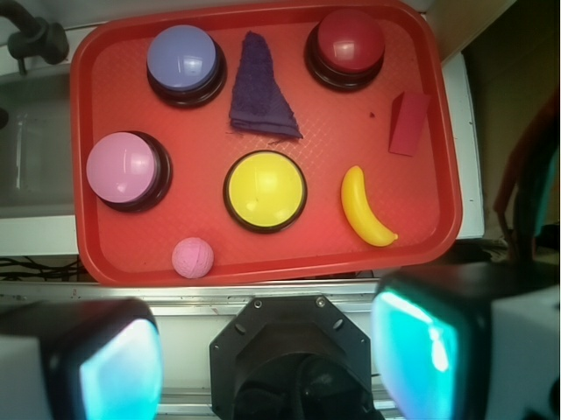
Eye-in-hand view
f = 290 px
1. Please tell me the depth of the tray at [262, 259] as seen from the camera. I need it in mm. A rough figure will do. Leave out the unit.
307
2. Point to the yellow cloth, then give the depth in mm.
Not found
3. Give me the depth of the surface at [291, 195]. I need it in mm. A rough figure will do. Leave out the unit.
279
